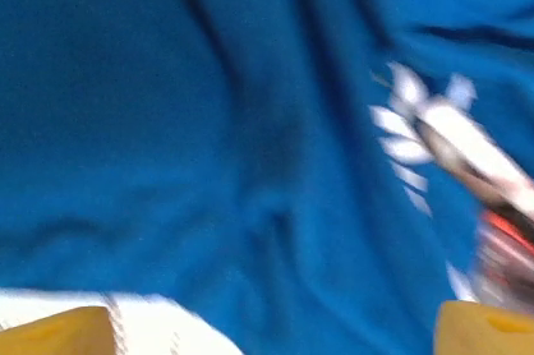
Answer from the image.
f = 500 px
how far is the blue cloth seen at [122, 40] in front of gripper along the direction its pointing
10.4 cm
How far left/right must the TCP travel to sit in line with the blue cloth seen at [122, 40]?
left: 5.3 cm
